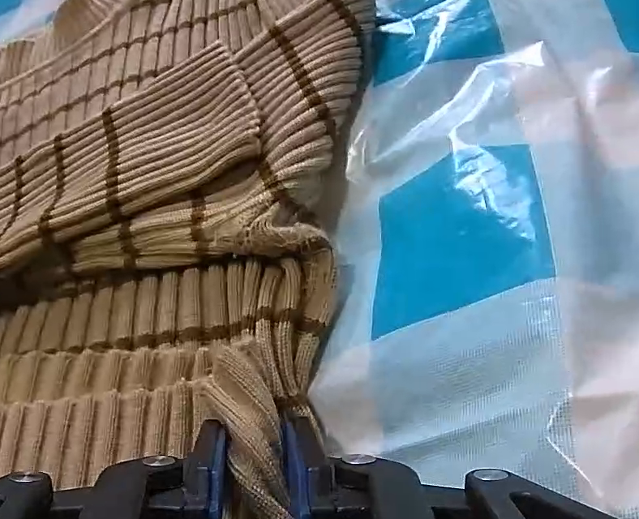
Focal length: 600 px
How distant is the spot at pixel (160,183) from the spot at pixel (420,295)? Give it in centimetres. 11.1 centimetres
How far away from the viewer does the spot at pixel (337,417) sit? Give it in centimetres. 16.1 centimetres
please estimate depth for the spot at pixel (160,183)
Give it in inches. 8.7 inches
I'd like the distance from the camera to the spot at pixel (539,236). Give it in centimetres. 15.2 centimetres
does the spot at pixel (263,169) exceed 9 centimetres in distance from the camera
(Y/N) Y
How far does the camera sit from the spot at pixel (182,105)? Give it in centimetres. 24.5 centimetres
